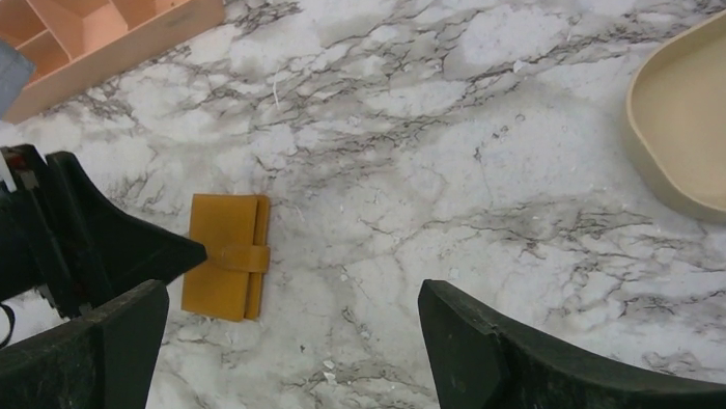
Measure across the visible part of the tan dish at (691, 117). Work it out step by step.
Actual size ≈ 9.9 cm
Opposite edges: (686, 31), (686, 214)
Size in pixels = 214 - 31 = 183 px
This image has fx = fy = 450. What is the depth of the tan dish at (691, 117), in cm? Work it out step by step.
Depth = focal length * actual size / size in pixels = 450 * 9.9 / 183 = 24.3 cm
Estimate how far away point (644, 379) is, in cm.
6.7
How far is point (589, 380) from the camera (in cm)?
6.6
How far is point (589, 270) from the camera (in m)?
0.277
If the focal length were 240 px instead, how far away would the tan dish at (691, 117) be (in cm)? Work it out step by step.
Depth = focal length * actual size / size in pixels = 240 * 9.9 / 183 = 13.0 cm
